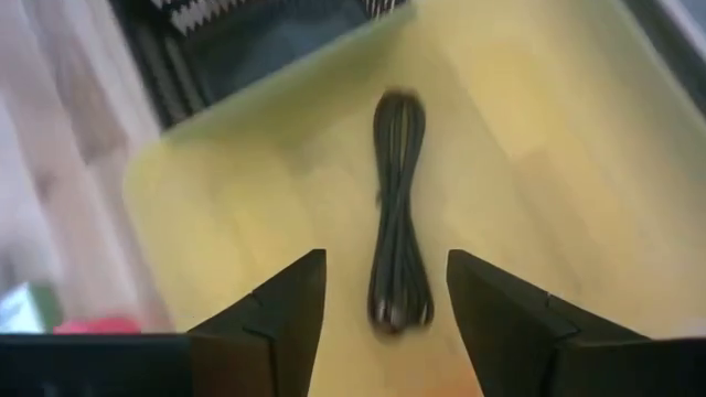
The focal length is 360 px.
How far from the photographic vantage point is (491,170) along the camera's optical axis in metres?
0.226

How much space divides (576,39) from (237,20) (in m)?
0.231

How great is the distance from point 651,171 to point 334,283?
20.3cm

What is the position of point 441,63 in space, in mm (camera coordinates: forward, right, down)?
(237, 58, -91)

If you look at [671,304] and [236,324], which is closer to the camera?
[236,324]

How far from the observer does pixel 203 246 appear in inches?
9.69

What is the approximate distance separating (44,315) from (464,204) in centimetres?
28.7

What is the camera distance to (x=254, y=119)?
0.202 metres

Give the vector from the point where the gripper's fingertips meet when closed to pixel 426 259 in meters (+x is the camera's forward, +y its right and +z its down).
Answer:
(0.115, 0.034, 0.018)

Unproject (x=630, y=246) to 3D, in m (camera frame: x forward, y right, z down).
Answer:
(0.209, 0.163, 0.027)

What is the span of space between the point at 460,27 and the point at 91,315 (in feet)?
1.064

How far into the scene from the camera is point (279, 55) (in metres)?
0.254

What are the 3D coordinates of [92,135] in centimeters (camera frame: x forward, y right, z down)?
(26.8, -19.7, -5.0)

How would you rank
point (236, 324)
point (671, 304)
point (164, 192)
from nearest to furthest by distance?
point (236, 324)
point (671, 304)
point (164, 192)

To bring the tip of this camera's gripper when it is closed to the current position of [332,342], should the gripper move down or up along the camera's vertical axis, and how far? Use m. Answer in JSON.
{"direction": "down", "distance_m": 0.071}

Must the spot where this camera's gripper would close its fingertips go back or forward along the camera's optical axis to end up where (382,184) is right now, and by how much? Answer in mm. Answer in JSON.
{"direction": "forward", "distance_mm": 103}

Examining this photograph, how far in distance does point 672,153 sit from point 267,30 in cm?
27.3

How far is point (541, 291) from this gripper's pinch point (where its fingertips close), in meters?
0.044

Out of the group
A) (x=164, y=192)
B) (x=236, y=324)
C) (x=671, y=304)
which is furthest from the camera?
(x=164, y=192)

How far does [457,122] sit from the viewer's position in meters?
0.232

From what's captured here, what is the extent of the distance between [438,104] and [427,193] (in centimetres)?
5.9

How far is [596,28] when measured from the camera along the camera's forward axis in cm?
22.7

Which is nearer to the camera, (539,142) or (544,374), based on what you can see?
(544,374)

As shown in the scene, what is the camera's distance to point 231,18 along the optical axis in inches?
10.15

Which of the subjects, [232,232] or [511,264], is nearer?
[511,264]

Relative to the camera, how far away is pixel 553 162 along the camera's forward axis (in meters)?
0.222

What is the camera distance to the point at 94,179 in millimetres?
263
